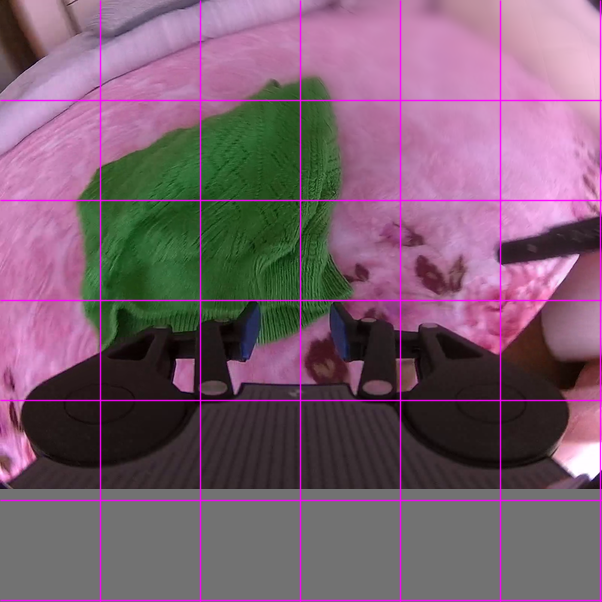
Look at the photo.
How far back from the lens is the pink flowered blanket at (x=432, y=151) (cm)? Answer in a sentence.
Its depth is about 35.6 centimeters.
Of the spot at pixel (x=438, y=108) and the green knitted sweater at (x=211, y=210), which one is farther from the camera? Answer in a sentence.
The farther one is the spot at pixel (x=438, y=108).
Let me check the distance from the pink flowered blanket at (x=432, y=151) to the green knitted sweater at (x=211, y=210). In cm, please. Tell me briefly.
About 30.8 centimeters apart.
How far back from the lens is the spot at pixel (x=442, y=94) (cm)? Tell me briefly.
Close to 42.4 centimeters.
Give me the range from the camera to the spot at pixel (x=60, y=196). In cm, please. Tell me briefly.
35.8 centimeters from the camera.
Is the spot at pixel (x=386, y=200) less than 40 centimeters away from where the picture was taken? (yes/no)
Yes
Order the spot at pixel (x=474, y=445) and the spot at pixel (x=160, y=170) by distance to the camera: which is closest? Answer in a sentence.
The spot at pixel (x=474, y=445) is closest.
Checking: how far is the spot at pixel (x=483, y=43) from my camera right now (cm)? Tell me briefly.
Around 54.7 centimeters.
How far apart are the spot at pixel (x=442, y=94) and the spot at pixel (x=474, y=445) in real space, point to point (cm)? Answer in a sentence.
It comes to 55.3 centimeters.
